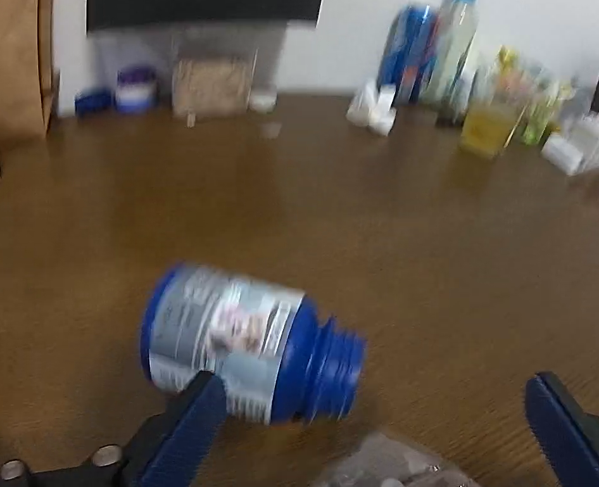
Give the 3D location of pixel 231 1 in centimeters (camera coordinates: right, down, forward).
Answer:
(-7.9, -24.2, 33.7)

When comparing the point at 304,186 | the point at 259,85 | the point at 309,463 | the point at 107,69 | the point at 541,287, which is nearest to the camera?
the point at 309,463

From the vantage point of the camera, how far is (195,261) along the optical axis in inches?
10.53

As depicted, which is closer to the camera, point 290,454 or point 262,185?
point 290,454

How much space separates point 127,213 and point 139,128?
0.17m

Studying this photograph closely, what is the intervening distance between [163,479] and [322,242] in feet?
0.78

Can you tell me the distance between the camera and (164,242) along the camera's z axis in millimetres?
279

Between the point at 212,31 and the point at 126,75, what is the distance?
124 millimetres

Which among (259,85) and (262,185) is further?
(259,85)

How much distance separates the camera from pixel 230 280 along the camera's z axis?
0.17 metres

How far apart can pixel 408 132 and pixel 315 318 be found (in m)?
0.40

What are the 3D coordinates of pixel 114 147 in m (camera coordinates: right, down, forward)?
(-0.204, -0.103, 0.382)

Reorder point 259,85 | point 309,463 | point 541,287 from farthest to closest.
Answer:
point 259,85 > point 541,287 > point 309,463

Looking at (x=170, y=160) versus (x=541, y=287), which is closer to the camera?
(x=541, y=287)

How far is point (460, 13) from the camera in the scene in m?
0.50

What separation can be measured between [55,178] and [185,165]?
0.453 ft

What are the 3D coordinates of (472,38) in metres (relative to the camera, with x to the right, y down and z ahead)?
(0.265, -0.343, 0.528)

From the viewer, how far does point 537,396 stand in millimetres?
85

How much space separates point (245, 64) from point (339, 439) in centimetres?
40.7

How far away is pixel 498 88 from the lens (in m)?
0.59

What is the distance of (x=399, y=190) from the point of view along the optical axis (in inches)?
14.72

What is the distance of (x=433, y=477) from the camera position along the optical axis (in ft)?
0.38

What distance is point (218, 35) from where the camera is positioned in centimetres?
42.7
